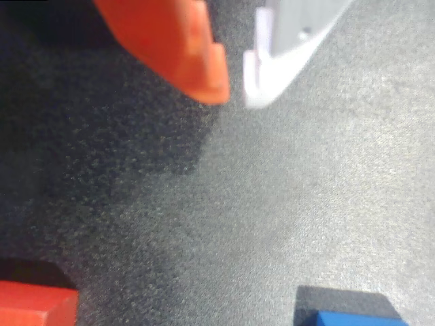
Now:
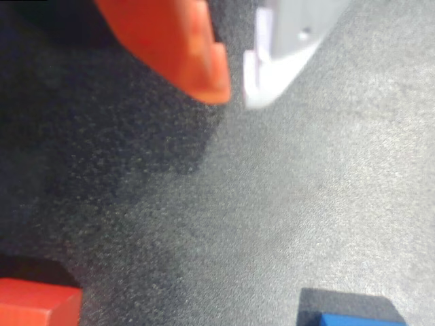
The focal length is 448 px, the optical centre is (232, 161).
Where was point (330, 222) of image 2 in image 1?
[325, 219]
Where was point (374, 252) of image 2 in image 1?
[370, 249]
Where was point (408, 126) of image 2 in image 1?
[402, 123]
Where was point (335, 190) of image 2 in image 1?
[330, 188]
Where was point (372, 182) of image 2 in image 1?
[366, 179]
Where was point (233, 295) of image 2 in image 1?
[230, 294]
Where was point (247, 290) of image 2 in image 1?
[244, 289]
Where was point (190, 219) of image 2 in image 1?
[186, 219]
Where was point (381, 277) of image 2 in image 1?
[377, 274]
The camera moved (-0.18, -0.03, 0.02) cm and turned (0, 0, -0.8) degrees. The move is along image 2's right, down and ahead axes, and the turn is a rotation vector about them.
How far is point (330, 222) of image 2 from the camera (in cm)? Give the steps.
Match in image 1: (325, 219)
Lens distortion: small
With the camera's turn undone = (325, 219) rotated by (0, 0, 0.8) degrees = (324, 220)
Shift in x = 324 - 330 = -6 px, too small to triangulate
Depth ≈ 13.5 cm
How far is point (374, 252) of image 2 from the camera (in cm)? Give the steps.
Match in image 1: (370, 249)
Lens distortion: small
With the camera's turn undone = (370, 249) rotated by (0, 0, 0.8) degrees = (369, 251)
Shift in x = 369 - 374 = -5 px, too small to triangulate
Depth ≈ 13.3 cm
